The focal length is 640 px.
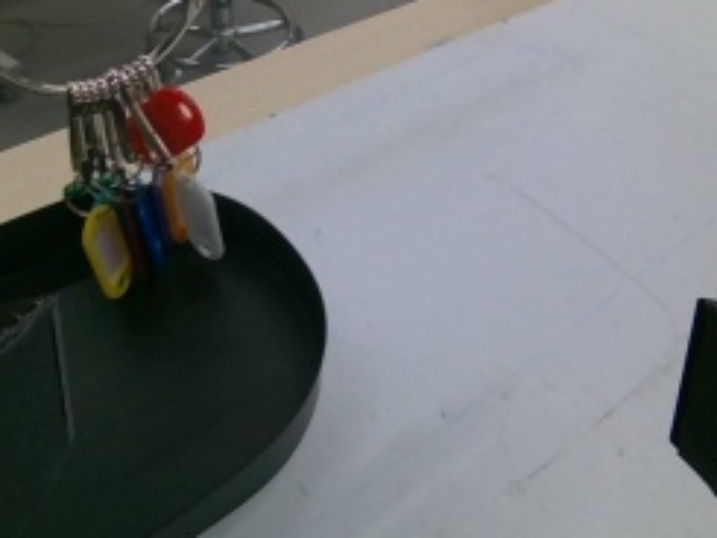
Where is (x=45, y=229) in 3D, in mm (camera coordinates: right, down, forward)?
(-142, -18, 277)

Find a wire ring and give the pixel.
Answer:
(1,74)

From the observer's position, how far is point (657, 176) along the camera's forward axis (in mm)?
375

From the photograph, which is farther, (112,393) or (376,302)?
(376,302)

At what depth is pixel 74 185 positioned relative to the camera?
0.24m

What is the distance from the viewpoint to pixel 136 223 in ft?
0.85

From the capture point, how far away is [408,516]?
23.4 cm

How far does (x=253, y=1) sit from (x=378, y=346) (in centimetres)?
150.8

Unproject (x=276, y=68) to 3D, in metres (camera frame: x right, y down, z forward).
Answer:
(-0.059, -0.141, 0.447)

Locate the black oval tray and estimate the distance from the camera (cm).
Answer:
[273, 375], 26.4 cm

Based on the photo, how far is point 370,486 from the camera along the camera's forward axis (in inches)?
9.42

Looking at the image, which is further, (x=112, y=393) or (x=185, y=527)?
(x=112, y=393)

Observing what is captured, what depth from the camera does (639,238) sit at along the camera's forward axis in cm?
34.1

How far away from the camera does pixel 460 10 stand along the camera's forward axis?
0.52m

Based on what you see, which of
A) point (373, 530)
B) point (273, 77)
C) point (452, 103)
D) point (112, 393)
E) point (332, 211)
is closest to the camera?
point (373, 530)

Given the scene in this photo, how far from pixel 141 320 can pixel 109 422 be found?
0.163 ft

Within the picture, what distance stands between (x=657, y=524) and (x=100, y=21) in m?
1.76

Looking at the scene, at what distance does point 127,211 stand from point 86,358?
0.06 m

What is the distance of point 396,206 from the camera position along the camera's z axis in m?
0.34
